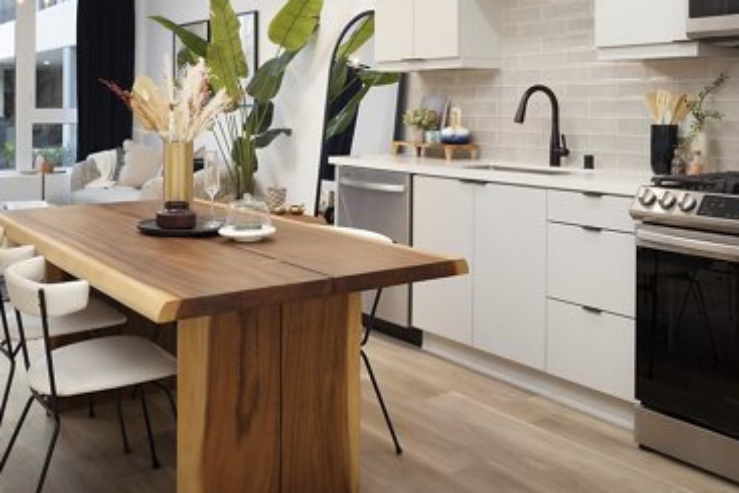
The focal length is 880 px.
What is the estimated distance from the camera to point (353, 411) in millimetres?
2718

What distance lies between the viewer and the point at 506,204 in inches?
153

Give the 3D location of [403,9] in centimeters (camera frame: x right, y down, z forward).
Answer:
(19, -132, 478)

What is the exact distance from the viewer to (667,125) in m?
3.59

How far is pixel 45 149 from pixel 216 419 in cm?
727

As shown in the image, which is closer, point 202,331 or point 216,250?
point 202,331

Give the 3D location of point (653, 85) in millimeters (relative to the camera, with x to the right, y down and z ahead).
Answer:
(1277, -725, 3897)

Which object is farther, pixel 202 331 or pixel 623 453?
pixel 623 453

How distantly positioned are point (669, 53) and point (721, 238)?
93 cm

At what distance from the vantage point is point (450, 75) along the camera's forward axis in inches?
199

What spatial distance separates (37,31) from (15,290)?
7.17 metres

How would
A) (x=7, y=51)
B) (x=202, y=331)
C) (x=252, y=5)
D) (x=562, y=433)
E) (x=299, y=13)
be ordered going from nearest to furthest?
(x=202, y=331)
(x=562, y=433)
(x=299, y=13)
(x=252, y=5)
(x=7, y=51)

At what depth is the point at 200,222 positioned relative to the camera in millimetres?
3332

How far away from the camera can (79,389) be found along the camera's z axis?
2453mm

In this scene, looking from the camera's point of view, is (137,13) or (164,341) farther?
(137,13)

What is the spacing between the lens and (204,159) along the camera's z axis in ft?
24.1

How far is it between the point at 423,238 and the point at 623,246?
1235 mm

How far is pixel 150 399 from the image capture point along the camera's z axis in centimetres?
374

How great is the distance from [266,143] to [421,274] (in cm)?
424

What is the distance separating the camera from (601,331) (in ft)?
11.4

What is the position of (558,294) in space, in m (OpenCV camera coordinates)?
(0.79, 0.20, 3.66)

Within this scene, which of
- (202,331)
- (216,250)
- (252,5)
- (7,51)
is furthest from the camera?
(7,51)

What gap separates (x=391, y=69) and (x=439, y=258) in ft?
8.47
